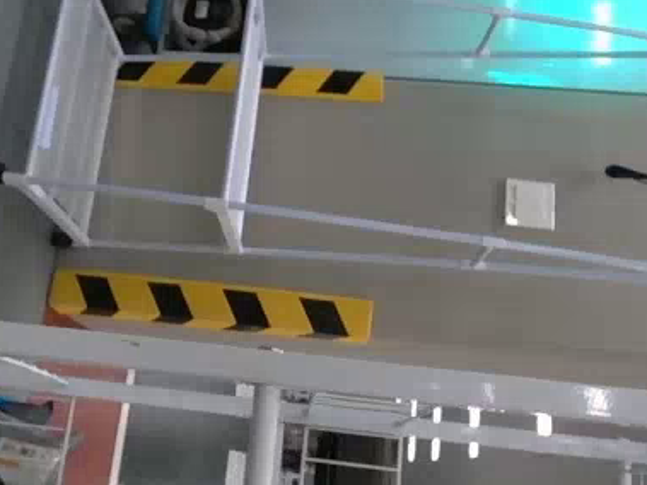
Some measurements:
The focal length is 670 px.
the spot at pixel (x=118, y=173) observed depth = 171.1 cm
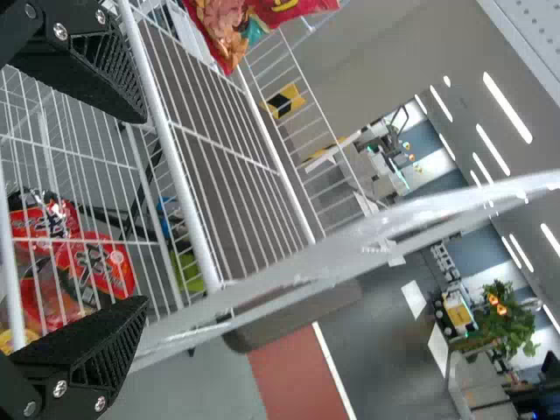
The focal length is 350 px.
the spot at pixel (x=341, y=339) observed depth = 287.1 cm
